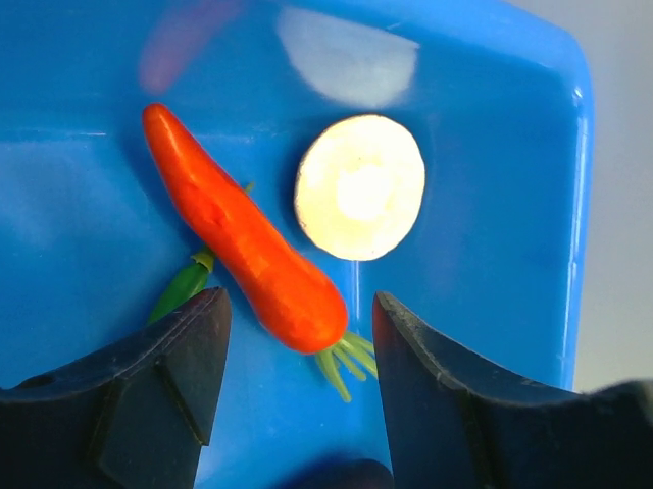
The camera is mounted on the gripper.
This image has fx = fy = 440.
the carrot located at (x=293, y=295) lateral offset from the jaws	5 mm left
gripper advance to level with the carrot	29 mm
